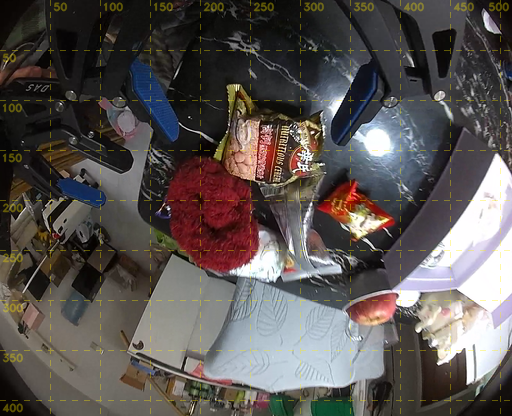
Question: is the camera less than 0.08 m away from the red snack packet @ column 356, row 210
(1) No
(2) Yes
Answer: (1)

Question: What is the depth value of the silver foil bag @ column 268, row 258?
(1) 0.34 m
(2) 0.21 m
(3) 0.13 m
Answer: (2)

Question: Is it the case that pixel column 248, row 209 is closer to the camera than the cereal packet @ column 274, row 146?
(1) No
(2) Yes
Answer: (1)

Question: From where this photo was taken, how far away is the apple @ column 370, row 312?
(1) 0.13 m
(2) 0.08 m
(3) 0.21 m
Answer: (3)

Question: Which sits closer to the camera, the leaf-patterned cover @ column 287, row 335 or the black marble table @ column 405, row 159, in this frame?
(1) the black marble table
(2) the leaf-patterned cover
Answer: (1)

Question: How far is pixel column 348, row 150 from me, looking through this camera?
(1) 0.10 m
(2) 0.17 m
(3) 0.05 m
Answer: (2)

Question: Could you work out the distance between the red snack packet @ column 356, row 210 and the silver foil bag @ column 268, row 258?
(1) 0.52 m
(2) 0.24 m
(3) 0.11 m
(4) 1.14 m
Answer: (3)

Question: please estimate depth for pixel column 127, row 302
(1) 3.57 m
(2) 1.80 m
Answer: (2)

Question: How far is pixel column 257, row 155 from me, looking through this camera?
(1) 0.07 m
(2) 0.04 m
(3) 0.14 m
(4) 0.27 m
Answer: (3)

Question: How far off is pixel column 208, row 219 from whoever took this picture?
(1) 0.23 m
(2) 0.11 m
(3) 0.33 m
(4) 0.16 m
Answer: (4)

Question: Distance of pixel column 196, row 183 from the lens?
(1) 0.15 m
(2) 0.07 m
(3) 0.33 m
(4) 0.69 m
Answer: (1)

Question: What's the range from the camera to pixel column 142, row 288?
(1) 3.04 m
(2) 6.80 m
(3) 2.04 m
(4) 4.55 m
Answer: (3)

